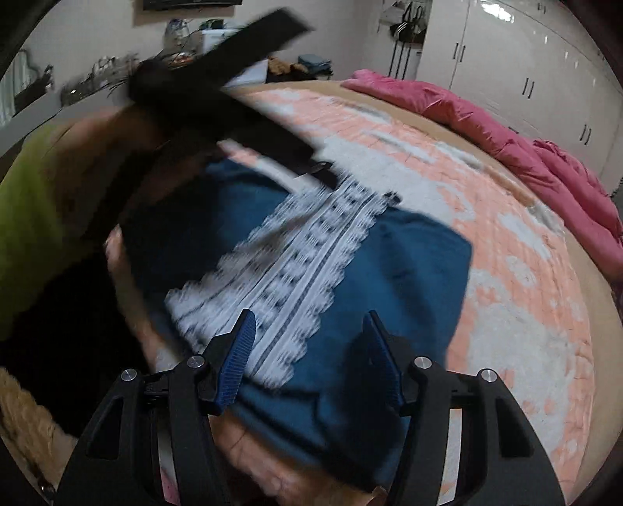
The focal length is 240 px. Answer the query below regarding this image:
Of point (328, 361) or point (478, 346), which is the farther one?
point (478, 346)

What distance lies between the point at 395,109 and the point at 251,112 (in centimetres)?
92.9

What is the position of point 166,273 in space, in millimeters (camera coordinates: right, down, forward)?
(-118, 15, 173)

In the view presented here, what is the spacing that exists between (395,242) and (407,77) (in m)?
3.383

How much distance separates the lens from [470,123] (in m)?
0.674

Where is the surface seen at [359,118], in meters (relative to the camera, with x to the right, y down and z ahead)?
(0.131, -0.359, 0.541)

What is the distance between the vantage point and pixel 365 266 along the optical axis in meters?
0.189

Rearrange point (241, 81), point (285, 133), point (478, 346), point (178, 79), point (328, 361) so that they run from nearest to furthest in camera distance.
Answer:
1. point (178, 79)
2. point (285, 133)
3. point (328, 361)
4. point (478, 346)
5. point (241, 81)

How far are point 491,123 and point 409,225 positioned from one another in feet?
2.989

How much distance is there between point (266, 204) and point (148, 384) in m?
0.187

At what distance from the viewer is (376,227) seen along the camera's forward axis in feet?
0.697

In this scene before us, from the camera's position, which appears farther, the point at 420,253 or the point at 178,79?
the point at 420,253

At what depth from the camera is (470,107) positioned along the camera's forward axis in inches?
26.33

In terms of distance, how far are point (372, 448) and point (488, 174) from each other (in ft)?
2.037

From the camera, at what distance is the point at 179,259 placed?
18.0 centimetres

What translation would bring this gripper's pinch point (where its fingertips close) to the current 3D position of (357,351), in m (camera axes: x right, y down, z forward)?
(0.031, 0.026, 0.018)

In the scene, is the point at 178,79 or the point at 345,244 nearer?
the point at 178,79

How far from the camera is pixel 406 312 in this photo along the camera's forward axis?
0.164 m

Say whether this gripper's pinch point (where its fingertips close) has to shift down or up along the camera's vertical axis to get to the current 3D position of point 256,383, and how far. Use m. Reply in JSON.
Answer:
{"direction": "down", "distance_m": 0.042}

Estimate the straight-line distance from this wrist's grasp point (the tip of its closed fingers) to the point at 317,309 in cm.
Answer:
3.6

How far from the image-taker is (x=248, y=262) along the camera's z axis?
0.605 ft

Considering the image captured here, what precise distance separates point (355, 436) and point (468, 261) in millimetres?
181

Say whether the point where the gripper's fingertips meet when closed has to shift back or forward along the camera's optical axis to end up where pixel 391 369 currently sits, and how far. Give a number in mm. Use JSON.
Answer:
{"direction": "back", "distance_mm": 53}

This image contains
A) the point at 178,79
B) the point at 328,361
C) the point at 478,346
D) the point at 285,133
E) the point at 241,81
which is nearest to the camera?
the point at 178,79

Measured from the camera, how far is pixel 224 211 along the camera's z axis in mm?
214

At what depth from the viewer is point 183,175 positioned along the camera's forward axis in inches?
5.41

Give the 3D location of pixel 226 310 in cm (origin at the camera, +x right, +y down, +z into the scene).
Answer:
(-5.9, 3.8, 16.0)
